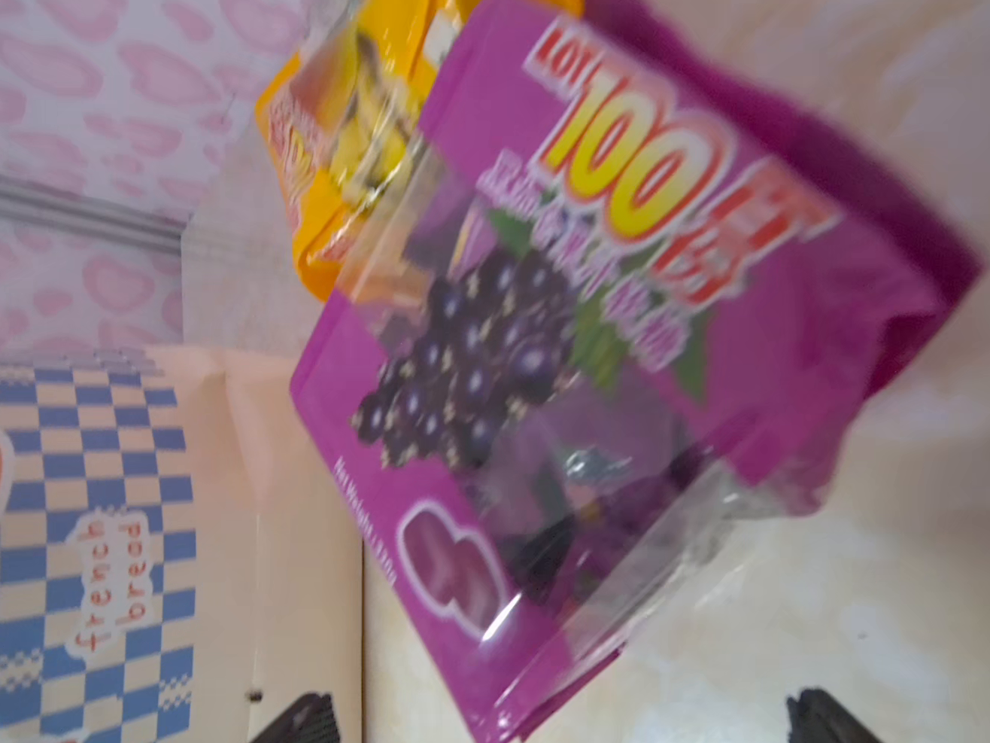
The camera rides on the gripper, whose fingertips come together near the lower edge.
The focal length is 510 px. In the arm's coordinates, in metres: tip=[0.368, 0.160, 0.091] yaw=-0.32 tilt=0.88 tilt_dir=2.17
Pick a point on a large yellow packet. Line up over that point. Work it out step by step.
Large yellow packet: at (339, 106)
Spot straight below the gripper: (738, 614)
Error right in the image ≈ -0.137 m
Error up in the image ≈ 0.177 m
Image right, in the arm's axes = (cos(yaw), sin(yaw)) = (cos(-0.32), sin(-0.32)) = (0.949, -0.315)
Image up, in the arm's axes = (-sin(yaw), cos(yaw)) = (0.315, 0.949)
Move = error right * image right + error up * image up = -0.137 * (0.949, -0.315) + 0.177 * (0.315, 0.949) = (-0.074, 0.211) m
Target = tip + move = (0.368, 0.160) + (-0.074, 0.211) = (0.294, 0.371) m
Length of the move = sqrt((-0.074)^2 + 0.211^2) = 0.224 m
Lined up to begin with (within 0.02 m)? 0.224 >= 0.02, so no
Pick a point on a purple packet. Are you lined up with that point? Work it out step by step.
Purple packet: at (610, 335)
Spot straight below the gripper: (738, 614)
Error right in the image ≈ 0.005 m (measured in the arm's xy plane; from this camera angle, the point appears left of the landing spot)
Error up in the image ≈ 0.069 m
Image right, in the arm's axes = (cos(yaw), sin(yaw)) = (cos(-0.32), sin(-0.32)) = (0.949, -0.315)
Image up, in the arm's axes = (-sin(yaw), cos(yaw)) = (0.315, 0.949)
Move = error right * image right + error up * image up = 0.005 * (0.949, -0.315) + 0.069 * (0.315, 0.949) = (0.026, 0.064) m
Target = tip + move = (0.368, 0.160) + (0.026, 0.064) = (0.394, 0.224) m
Length of the move = sqrt(0.026^2 + 0.064^2) = 0.069 m
Lined up (within 0.02 m)? 0.069 >= 0.02, so no
